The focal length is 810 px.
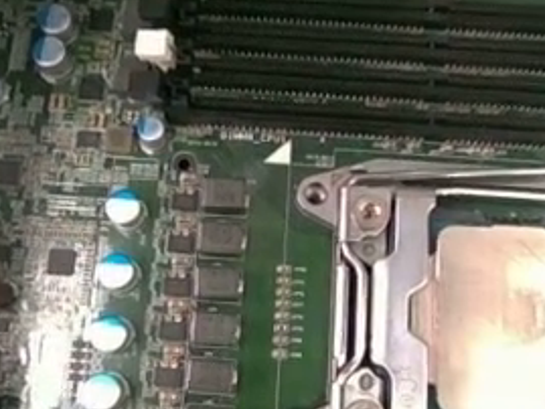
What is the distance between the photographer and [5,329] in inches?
7.32

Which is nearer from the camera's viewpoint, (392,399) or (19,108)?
(392,399)

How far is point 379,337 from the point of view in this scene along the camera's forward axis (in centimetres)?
18.2

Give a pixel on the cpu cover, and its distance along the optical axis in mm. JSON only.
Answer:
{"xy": [361, 300], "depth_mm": 185}

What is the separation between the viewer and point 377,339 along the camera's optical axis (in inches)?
7.16

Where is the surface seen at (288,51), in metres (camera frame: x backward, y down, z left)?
(-0.202, -0.039, -0.004)

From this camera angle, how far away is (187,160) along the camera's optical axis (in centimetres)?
19.5

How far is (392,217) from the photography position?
190 mm

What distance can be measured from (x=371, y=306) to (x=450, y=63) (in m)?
0.07

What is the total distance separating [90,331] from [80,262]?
18 mm

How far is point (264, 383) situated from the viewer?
0.18m

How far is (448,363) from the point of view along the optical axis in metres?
0.18

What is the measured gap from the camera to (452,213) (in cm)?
19.1

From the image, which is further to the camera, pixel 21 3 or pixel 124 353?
pixel 21 3

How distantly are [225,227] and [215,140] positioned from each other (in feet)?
0.08

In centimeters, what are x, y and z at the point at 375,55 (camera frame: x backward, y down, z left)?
(-20.2, -3.8, -2.6)

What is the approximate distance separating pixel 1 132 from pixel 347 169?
0.281 feet
